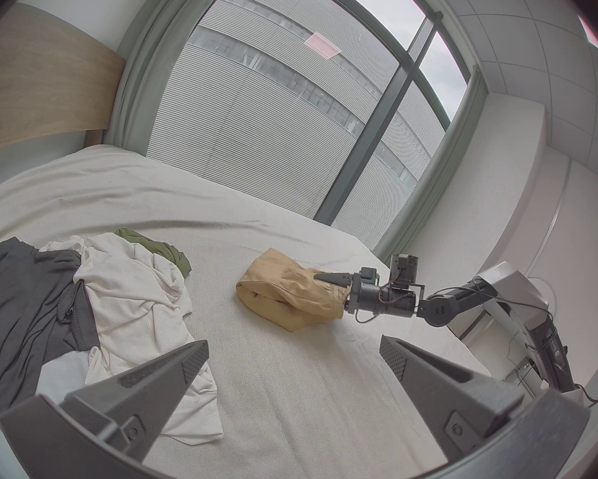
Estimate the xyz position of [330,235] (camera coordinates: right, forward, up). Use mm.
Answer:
(207, 1203, 27)

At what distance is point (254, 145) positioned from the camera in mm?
1098

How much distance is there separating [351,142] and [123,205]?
1494mm

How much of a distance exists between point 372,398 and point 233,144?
130.4cm

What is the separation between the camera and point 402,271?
1.063ft

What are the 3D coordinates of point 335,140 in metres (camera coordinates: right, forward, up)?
(0.281, 1.301, 0.753)

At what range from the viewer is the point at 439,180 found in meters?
1.587

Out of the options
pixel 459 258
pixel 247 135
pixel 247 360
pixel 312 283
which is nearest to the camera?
pixel 247 360

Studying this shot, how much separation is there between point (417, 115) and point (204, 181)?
177.9 cm

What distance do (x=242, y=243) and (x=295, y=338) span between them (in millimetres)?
312

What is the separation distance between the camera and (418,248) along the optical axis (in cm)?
178.2

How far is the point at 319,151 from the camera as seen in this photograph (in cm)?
129.7

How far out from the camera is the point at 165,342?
0.166m

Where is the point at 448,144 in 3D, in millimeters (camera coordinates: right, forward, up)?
(1467, 1411, 939)

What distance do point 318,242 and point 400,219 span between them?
118.9 cm

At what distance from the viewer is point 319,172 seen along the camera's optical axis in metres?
1.385

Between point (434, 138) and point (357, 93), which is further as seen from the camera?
point (434, 138)

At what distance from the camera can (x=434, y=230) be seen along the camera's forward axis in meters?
1.695

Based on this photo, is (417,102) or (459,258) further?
(459,258)

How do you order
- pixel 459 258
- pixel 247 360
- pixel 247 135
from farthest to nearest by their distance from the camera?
pixel 459 258 > pixel 247 135 > pixel 247 360

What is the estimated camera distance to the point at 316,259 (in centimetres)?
70.3

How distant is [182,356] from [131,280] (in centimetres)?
20.9

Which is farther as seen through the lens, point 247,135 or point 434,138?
point 434,138
